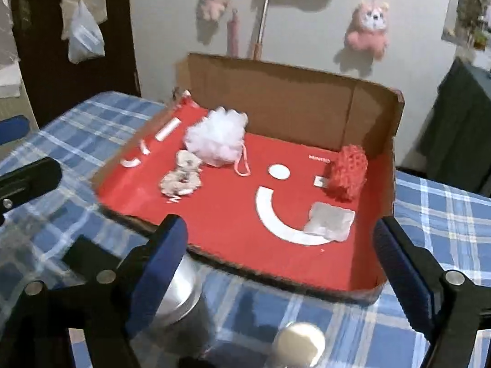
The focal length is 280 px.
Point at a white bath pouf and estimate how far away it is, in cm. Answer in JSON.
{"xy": [215, 138], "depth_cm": 39.8}
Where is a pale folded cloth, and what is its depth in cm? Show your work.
Pixel: (328, 221)
Endpoints: (308, 215), (350, 228)
Apparent span = sqrt((350 - 308)**2 + (228 - 215)**2) = 44 px
Actual span ~ 5.7 cm
Depth = focal length * actual span / apparent span = 280 * 5.7 / 44 = 36.3 cm
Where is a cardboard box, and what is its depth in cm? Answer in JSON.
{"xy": [280, 91], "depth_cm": 44.1}
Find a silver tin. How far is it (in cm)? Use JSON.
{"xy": [185, 300], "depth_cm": 14.7}
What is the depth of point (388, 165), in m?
0.36
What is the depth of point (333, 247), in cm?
32.4
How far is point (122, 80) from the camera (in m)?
1.59
